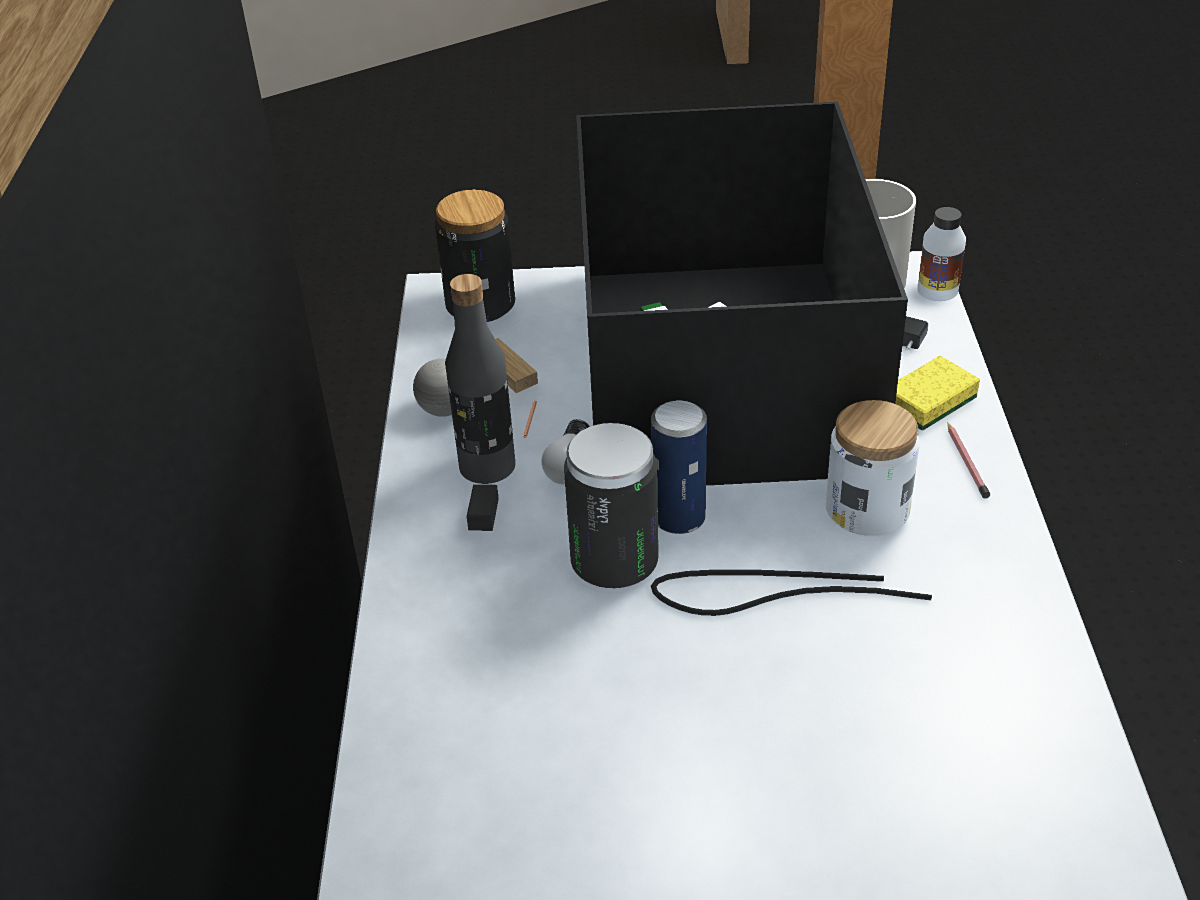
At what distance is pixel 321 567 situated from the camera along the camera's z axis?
6.185 feet

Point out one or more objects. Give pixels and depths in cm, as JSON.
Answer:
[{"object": "can", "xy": [680, 465], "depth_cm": 136.8}, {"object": "jar", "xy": [612, 505], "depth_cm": 130.1}]

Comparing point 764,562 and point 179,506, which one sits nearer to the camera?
point 179,506

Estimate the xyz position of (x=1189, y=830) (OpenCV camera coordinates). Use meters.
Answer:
(0.884, 0.571, 2.159)

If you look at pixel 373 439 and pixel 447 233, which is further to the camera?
pixel 373 439

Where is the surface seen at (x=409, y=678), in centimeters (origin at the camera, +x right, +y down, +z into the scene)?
(-17.2, 20.7, 130.3)

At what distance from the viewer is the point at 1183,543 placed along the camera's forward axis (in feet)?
8.59

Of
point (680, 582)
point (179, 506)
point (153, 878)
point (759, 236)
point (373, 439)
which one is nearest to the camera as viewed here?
point (153, 878)

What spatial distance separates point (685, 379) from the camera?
4.577 feet

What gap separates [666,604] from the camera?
136.0cm

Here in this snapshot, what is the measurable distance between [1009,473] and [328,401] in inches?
72.69

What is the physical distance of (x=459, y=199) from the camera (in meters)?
1.67

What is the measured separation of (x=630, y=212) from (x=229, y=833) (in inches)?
32.92

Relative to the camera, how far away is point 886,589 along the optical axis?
1.36 meters

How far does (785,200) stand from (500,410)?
1.631 feet

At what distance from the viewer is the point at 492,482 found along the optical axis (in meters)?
1.50

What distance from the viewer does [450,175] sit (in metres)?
3.74

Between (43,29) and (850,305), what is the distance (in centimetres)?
146.7
